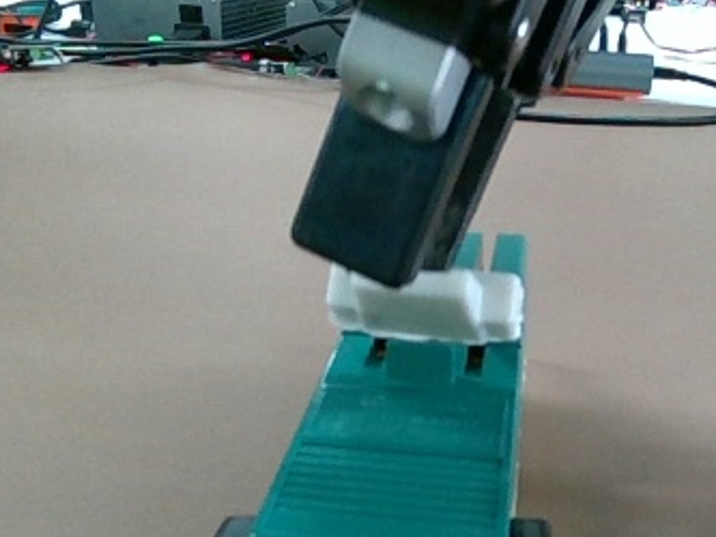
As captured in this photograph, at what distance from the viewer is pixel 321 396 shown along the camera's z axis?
0.176 m

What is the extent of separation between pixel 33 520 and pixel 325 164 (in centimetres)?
10.8

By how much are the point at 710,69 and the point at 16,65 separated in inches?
24.63

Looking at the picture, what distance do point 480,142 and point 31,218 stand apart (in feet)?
0.879

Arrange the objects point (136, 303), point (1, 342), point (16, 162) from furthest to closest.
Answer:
point (16, 162) > point (136, 303) > point (1, 342)

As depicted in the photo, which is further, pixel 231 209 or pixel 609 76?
pixel 609 76

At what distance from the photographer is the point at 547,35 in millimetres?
160

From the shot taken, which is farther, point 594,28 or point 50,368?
point 50,368

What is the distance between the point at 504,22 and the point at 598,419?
0.420 feet

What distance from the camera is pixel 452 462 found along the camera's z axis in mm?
154

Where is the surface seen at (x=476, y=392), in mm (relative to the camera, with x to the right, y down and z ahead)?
(25, 26, 176)

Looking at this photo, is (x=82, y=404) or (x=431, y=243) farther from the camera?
(x=82, y=404)

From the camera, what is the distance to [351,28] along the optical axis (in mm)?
134

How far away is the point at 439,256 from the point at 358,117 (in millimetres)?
33

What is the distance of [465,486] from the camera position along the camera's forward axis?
0.148m

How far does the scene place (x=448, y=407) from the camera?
0.171 metres

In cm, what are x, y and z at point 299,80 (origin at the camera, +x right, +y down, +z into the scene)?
(-4.3, -14.5, 65.3)

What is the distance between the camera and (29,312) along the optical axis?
287 millimetres

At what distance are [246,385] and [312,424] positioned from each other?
0.076 metres

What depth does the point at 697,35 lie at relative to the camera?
931 millimetres

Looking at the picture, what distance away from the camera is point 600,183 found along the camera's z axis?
0.413 m

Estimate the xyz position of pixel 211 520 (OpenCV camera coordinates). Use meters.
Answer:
(-0.032, 0.056, 0.188)

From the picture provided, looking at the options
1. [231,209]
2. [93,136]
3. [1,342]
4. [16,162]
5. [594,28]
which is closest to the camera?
[594,28]
